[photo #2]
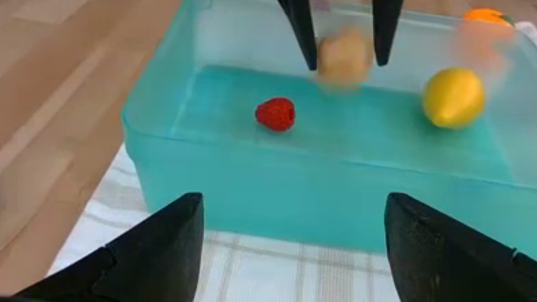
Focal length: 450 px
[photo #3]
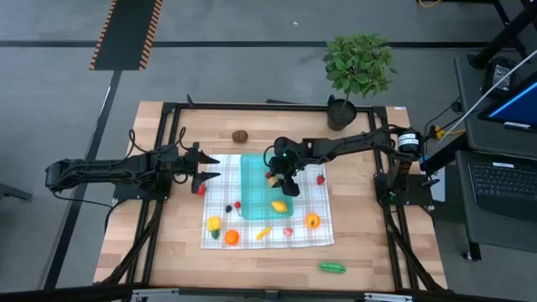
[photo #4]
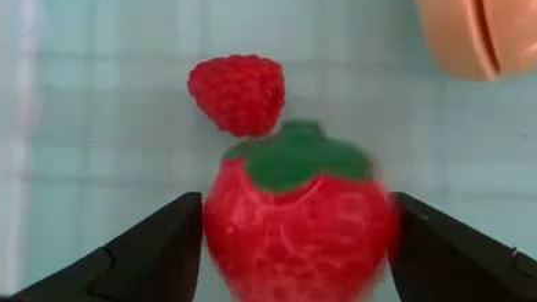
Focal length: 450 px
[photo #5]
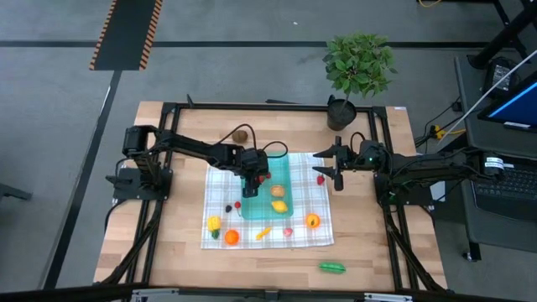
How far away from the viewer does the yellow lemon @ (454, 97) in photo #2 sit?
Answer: 314mm
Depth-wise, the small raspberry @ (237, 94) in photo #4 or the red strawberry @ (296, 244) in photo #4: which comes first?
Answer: the red strawberry
